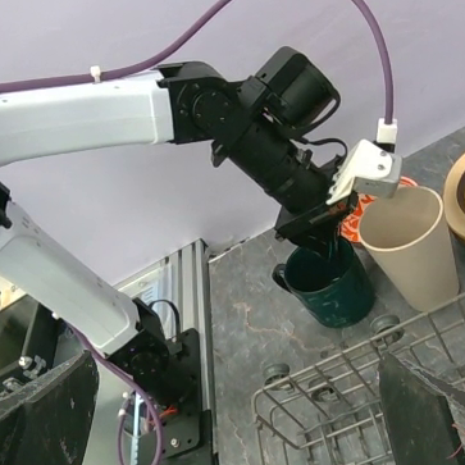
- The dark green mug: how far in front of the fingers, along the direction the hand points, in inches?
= 12
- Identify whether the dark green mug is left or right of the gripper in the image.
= right
